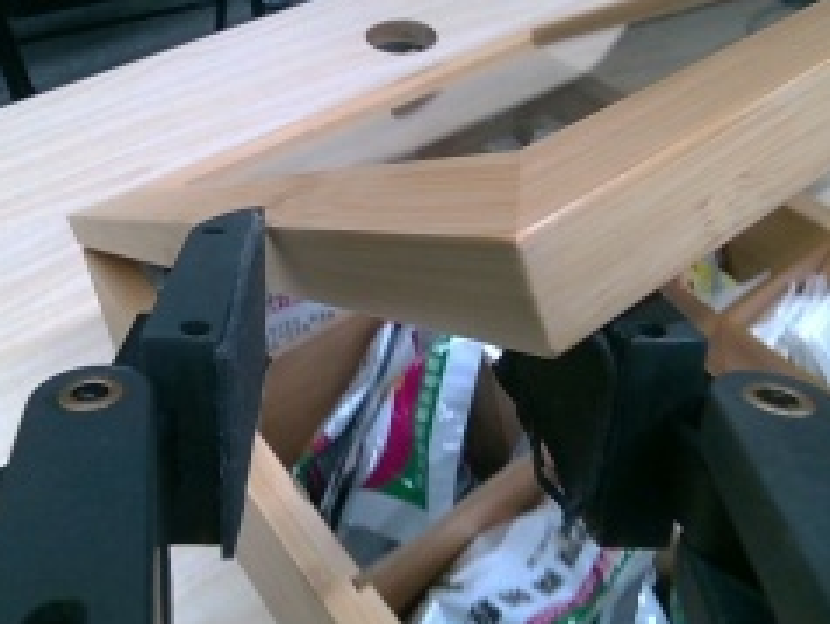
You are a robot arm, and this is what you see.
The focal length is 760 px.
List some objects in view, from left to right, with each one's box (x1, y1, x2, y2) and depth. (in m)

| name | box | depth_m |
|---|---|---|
| tea bag packet | [265, 293, 342, 356] | 0.242 |
| tea bag packet | [293, 324, 418, 523] | 0.204 |
| tea bag packet | [335, 335, 485, 565] | 0.210 |
| tea bag packet | [680, 251, 767, 310] | 0.267 |
| yellow tea packet | [680, 254, 736, 303] | 0.268 |

